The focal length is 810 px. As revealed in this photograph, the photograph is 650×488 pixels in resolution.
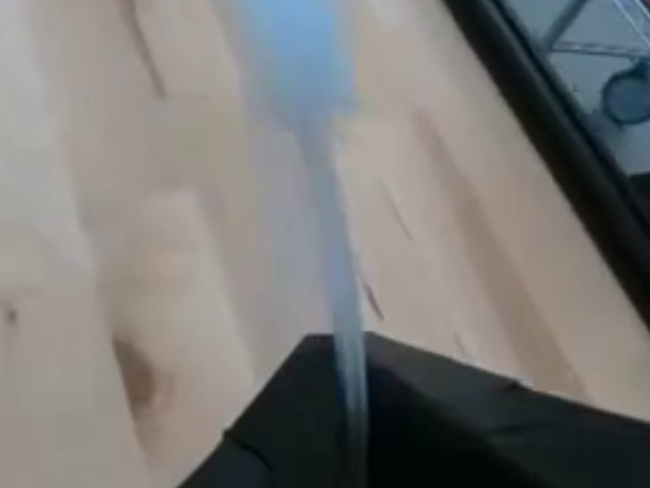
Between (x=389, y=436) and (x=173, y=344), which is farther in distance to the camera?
(x=173, y=344)

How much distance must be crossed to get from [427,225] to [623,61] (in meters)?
1.586

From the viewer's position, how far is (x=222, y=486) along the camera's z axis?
2.51 inches

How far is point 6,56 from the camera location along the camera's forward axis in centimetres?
30.0

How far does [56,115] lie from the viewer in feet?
0.963

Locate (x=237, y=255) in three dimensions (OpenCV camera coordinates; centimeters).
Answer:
(-3.2, 0.4, 29.2)

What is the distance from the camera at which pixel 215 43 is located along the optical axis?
0.351 m

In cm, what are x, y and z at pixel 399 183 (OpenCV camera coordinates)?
(3.1, -2.6, 34.8)

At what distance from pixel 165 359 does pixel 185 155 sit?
88 mm

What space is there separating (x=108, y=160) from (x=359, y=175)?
106 mm

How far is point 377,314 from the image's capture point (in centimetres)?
30.2

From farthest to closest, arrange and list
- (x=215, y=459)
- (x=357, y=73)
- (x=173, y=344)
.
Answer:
(x=357, y=73)
(x=173, y=344)
(x=215, y=459)

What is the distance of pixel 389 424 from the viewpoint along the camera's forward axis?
8.3cm

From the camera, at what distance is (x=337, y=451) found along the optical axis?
0.073 metres

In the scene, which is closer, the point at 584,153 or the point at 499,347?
the point at 499,347

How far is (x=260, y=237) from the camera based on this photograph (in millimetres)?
301

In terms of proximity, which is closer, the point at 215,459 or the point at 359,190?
the point at 215,459

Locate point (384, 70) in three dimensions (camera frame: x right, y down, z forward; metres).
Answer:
(0.028, -0.083, 0.390)

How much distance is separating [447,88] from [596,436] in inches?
13.72

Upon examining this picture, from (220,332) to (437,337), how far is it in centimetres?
8.5

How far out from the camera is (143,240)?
278 mm

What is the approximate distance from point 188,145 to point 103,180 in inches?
1.60

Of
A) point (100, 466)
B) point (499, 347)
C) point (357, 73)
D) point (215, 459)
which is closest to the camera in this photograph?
point (215, 459)
